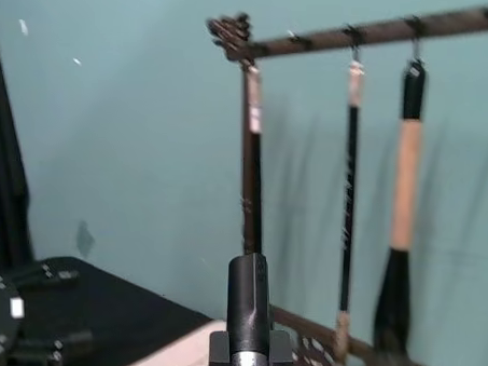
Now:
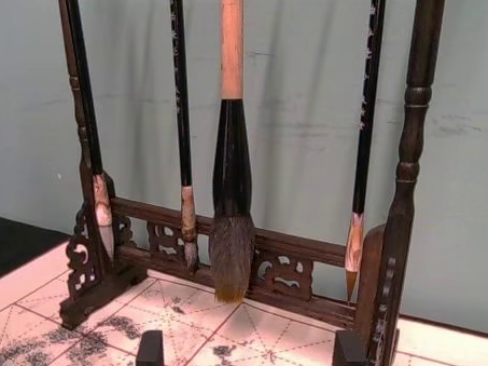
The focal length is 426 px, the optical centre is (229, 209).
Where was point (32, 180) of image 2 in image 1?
[182, 263]
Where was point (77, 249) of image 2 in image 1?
hidden
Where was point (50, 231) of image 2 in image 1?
[194, 312]
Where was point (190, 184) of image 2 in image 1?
[346, 309]
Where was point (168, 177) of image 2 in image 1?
[310, 282]
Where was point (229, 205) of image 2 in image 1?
[389, 341]
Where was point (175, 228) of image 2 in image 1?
[325, 344]
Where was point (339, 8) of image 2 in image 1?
out of view
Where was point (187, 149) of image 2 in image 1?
[348, 279]
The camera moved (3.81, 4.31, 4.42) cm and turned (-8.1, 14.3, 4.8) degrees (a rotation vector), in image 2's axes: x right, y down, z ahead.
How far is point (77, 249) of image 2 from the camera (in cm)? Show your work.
In image 1: hidden, so can't triangulate
Depth by eye ~ 37.8 cm
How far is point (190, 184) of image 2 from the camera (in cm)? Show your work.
In image 1: (346, 309)
Lens distortion: small
With the camera's turn undone = (346, 309) rotated by (8.1, -14.3, -4.8) degrees = (241, 239)
Parallax in y = 239 - 184 = 55 px
Pixels from centre = 239 - 209 = 30 px
Depth = (focal length * move down - pixels from centre * move ahead) / parallax = (426 * 4.31 - 30 * 4.42) / 55 = (1836.06 - 132.6) / 55 = 1703.46 / 55 = 31.0 cm
